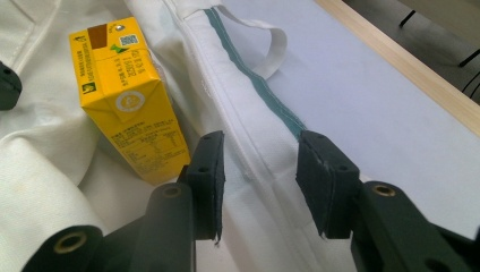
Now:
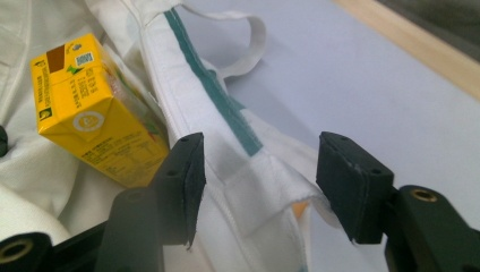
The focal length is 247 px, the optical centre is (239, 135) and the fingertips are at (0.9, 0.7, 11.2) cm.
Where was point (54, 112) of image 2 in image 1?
[99, 87]
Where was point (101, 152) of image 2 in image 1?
[130, 136]
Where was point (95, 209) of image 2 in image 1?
[106, 197]
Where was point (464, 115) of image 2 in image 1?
[458, 141]
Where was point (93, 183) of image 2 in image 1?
[103, 168]
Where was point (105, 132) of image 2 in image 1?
[141, 115]
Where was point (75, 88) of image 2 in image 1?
[120, 67]
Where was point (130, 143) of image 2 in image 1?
[159, 130]
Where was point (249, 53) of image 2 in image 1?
[267, 62]
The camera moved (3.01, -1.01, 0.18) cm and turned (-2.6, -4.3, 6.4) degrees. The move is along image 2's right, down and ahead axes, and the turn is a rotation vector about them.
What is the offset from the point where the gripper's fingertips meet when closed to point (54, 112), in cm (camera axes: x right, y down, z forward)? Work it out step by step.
Same point in image 1: (99, 87)
Lens distortion: small
With the camera's turn undone = (99, 87) rotated by (2.6, 4.3, -6.4) degrees = (117, 92)
Parallax in x = 117 - 54 = 63 px
Pixels from centre = 117 - 239 = -122 px
Depth = (focal length * move right - pixels from centre * move ahead) / parallax = (247 * 3.01 - (-122) * 0.18) / 63 = (743.47 - (-21.96)) / 63 = 765.43 / 63 = 12.1 cm
Right of the camera = (x - centre x) * depth / focal length = (54 - 239) * 12.1 / 247 = -9.1 cm
Down from the camera = (y - centre y) * depth / focal length = (112 - 135) * 12.1 / 247 = -1.1 cm
Offset = (right, down, depth) - fingertips = (-9.1, -1.1, 12.1) - (0.9, 0.7, 11.2) = (-10.0, -1.8, 0.9) cm
Between the fingers? no
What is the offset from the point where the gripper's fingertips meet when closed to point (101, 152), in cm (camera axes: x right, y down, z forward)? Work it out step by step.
Same point in image 1: (130, 136)
Lens distortion: small
With the camera's turn undone = (130, 136) rotated by (2.6, 4.3, -6.4) degrees = (152, 136)
Parallax in x = 152 - 101 = 51 px
Pixels from centre = 152 - 239 = -87 px
Depth = (focal length * move right - pixels from centre * move ahead) / parallax = (247 * 3.01 - (-87) * 0.18) / 51 = (743.47 - (-15.66)) / 51 = 759.13 / 51 = 14.9 cm
Right of the camera = (x - centre x) * depth / focal length = (101 - 239) * 14.9 / 247 = -8.3 cm
Down from the camera = (y - centre y) * depth / focal length = (152 - 135) * 14.9 / 247 = 1.0 cm
Offset = (right, down, depth) - fingertips = (-8.3, 1.0, 14.9) - (0.9, 0.7, 11.2) = (-9.2, 0.3, 3.7) cm
Between the fingers? no
